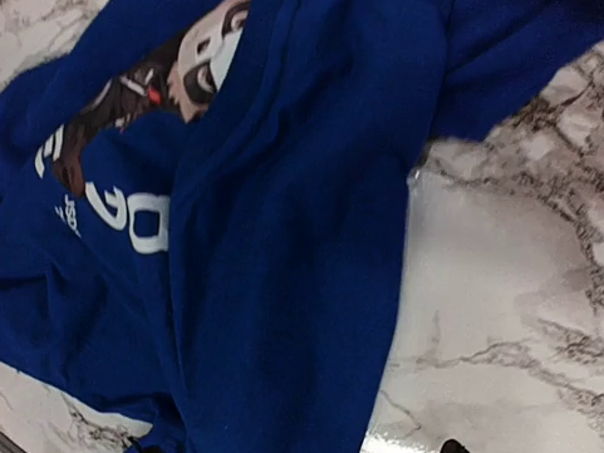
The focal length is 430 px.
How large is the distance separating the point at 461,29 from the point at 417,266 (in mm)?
115

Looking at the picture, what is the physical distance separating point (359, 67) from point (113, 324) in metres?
0.191

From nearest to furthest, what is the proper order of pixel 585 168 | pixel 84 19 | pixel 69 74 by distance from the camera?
pixel 585 168 < pixel 69 74 < pixel 84 19

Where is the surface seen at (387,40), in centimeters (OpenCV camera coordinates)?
(3.7, -8.1, 17.3)

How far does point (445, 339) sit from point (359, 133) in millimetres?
101

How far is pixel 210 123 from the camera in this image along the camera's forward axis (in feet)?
0.578

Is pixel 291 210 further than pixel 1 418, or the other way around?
pixel 1 418

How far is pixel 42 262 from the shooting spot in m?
0.235

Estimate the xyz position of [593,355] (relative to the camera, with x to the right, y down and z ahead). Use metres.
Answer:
(0.140, 0.060, 0.166)

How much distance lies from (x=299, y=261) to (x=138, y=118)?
0.333 ft

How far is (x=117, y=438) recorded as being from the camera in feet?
0.769

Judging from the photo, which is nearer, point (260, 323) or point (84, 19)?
point (260, 323)

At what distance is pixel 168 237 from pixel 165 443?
0.129 meters

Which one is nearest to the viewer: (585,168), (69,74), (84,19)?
(585,168)

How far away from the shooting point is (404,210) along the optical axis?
0.187m

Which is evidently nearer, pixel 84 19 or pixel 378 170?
pixel 378 170

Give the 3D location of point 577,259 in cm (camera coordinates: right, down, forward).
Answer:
(12.8, 1.4, 17.1)

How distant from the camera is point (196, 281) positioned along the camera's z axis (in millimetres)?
185

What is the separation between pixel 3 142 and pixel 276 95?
204 millimetres

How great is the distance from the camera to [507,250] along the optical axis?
18.0 centimetres

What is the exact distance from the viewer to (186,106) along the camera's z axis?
18.5 centimetres

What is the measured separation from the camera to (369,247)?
0.187 meters

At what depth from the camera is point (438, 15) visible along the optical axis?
0.172 m
